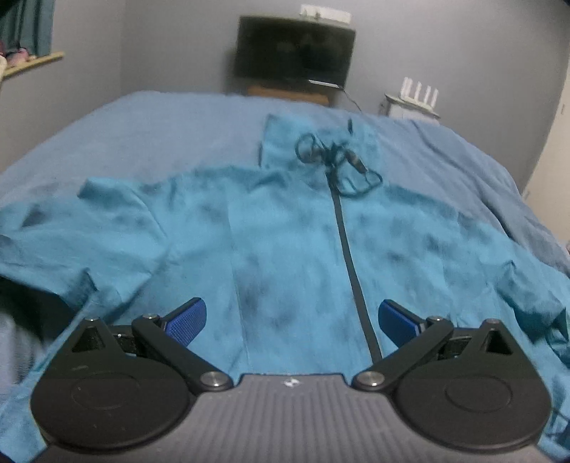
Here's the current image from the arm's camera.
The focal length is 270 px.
How far would I have to move to get from the surface at x=424, y=267 to the teal zip-front jacket @ x=285, y=228 in a straight line? Answer in a sentence.
As the crow flies, the surface at x=424, y=267 to the teal zip-front jacket @ x=285, y=228 is 22.3 centimetres.
How far would I have to move to get from the surface at x=270, y=220 to the surface at x=273, y=319 in a straight line? Answer in a sentence.
As the crow flies, the surface at x=270, y=220 to the surface at x=273, y=319 is 16.1 centimetres.
How far would I have to move to get from the surface at x=304, y=27 to the surface at x=312, y=276 in a straight line? Answer in a sentence.
As the crow flies, the surface at x=304, y=27 to the surface at x=312, y=276 is 169.9 centimetres.
How far would I have to move to get from the surface at x=87, y=126 to the surface at x=211, y=249 in a straight line? Answer in a sentence.
As the crow flies, the surface at x=87, y=126 to the surface at x=211, y=249 is 72.0 centimetres.
